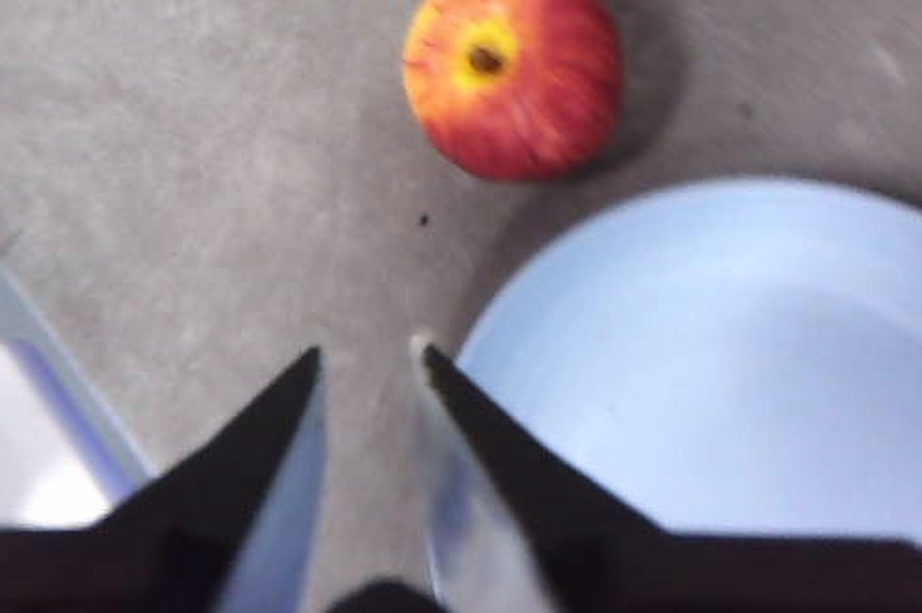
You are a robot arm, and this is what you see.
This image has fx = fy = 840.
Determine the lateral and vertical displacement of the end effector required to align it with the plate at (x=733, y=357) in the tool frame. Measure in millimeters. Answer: It's 116 mm right and 72 mm down in the gripper's frame.
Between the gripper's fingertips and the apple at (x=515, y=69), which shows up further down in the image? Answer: In the image, the gripper's fingertips appear further down.
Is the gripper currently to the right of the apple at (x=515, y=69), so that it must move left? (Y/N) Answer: N
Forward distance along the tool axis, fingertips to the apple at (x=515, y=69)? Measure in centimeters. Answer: Close to 14.1 cm.
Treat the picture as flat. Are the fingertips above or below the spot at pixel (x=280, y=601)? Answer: In the picture, the fingertips are above the spot at pixel (x=280, y=601).
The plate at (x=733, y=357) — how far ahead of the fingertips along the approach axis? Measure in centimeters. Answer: 12.0 cm from the fingertips.
